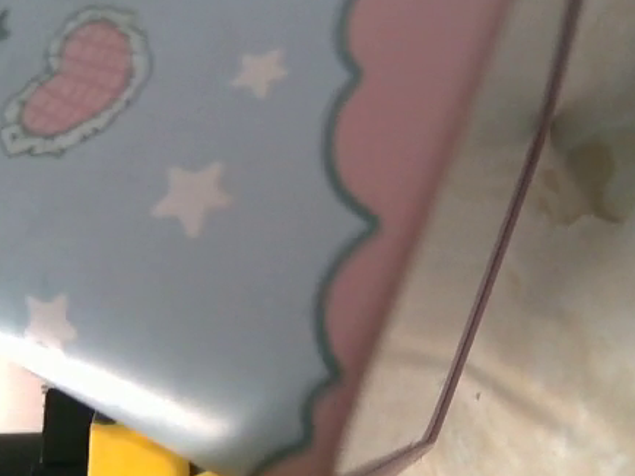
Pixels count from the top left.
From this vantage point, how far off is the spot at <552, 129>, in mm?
Around 215 millimeters
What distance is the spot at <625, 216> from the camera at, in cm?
Around 18 centimeters
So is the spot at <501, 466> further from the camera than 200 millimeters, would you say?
Yes
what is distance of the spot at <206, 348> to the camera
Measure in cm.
Around 6 centimeters
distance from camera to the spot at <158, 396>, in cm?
Around 6 centimeters
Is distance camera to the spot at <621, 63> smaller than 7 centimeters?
No
